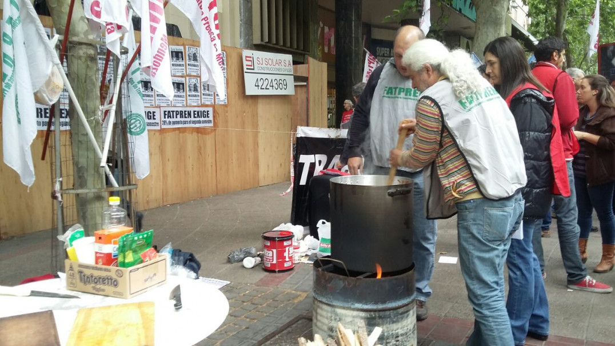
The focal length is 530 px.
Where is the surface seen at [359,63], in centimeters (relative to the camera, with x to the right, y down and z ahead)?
(131, -276, 1332)

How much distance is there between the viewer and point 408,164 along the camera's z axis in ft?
9.52

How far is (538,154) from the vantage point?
322 cm

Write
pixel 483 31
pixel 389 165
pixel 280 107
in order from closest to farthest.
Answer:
pixel 389 165
pixel 483 31
pixel 280 107

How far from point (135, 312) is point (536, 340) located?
2710 millimetres

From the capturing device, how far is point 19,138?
11.1 feet

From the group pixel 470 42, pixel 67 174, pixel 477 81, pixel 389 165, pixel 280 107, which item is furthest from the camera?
pixel 470 42

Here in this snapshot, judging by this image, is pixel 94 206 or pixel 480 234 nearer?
pixel 480 234

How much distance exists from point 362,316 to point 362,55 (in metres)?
13.2

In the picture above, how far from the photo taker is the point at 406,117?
3734 millimetres

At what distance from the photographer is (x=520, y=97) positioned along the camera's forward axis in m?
3.23

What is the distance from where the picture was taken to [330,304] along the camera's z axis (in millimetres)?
2949

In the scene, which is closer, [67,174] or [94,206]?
[94,206]

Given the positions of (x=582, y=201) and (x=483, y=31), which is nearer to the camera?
(x=582, y=201)

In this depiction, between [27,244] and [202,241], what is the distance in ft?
6.59

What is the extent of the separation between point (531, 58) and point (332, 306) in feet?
42.8

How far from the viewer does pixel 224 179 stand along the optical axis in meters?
9.70

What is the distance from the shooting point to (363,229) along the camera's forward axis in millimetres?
2992

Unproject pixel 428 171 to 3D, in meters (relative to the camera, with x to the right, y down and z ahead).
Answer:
(0.68, -0.01, 3.00)

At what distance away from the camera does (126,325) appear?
6.35ft

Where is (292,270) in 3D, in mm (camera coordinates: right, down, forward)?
(-146, 944, 5109)

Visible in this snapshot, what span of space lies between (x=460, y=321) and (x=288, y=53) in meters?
9.66

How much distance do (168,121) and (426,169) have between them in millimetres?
6134
